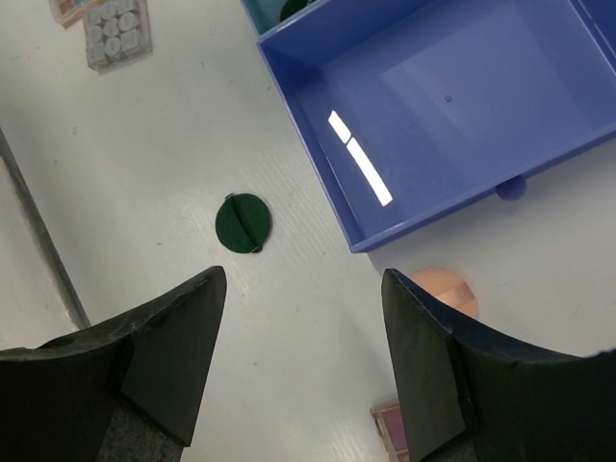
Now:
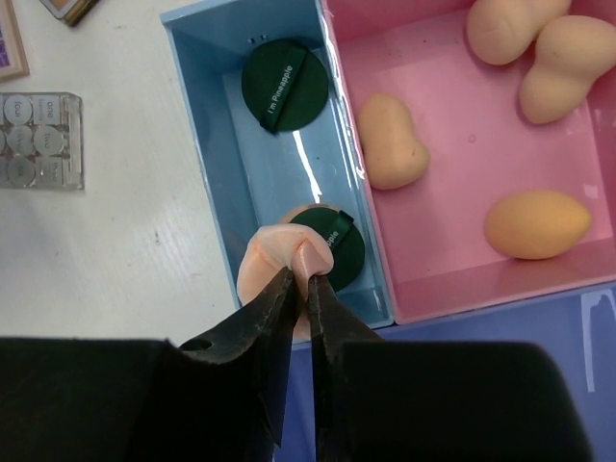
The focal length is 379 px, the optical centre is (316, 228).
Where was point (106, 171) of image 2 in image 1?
[165, 34]
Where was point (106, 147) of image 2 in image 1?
[163, 19]
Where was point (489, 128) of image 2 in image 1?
out of view
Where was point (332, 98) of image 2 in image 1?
out of view
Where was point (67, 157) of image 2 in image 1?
[140, 29]
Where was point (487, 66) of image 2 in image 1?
out of view
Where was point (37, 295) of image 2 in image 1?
[128, 132]
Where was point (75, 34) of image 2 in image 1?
out of view
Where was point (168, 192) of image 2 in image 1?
[206, 32]
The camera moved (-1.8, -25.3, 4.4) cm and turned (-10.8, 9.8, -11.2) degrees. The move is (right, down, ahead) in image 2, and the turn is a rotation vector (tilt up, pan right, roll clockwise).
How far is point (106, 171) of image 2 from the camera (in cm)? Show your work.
In image 1: (165, 34)
Lens distortion: small
Corrected for the turn = (165, 34) rotated by (10.8, -9.8, 11.2) degrees = (115, -131)
Disparity in y = -131 − 171 = -302 px
Pixels from centre = -131 − 228 = -359 px
Depth = (focal length × move down − pixels from centre × move ahead) / disparity = (379 × (-25.3) − (-359) × 4.4) / (-302) = (-9588.7 − (-1579.6)) / (-302) = -8009.1 / (-302) = 26.5 cm
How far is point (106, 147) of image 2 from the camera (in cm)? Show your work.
In image 1: (163, 19)
Lens distortion: small
Corrected for the turn = (163, 19) rotated by (10.8, -9.8, 11.2) degrees = (114, -153)
Disparity in y = -153 − 147 = -300 px
Pixels from centre = -153 − 228 = -381 px
Depth = (focal length × move down − pixels from centre × move ahead) / disparity = (379 × (-25.3) − (-381) × 4.4) / (-300) = (-9588.7 − (-1676.4)) / (-300) = -7912.3 / (-300) = 26.4 cm
